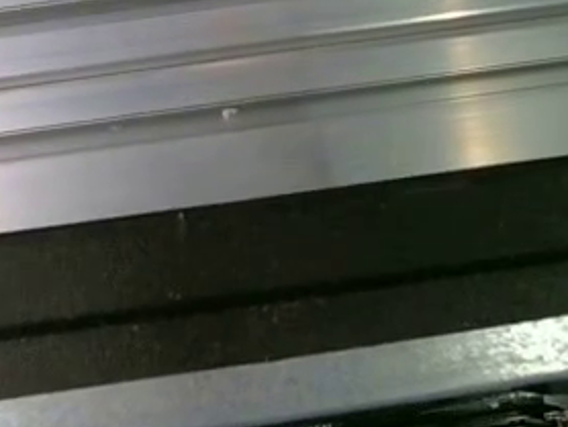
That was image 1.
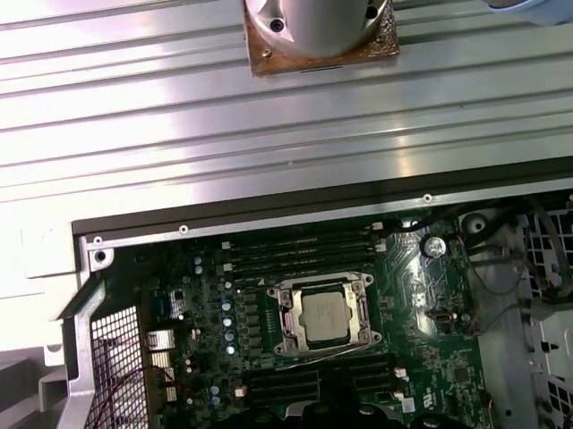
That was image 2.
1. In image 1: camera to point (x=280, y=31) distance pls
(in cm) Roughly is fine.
That's 26cm.
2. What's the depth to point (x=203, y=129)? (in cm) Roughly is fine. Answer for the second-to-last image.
Looks like 25cm.
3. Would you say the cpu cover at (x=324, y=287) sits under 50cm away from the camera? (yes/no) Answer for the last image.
yes
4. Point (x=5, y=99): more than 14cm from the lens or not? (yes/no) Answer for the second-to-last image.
yes
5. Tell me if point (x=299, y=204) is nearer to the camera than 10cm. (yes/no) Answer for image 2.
no
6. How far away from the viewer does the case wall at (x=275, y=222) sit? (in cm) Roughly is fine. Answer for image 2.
The depth is 20cm.
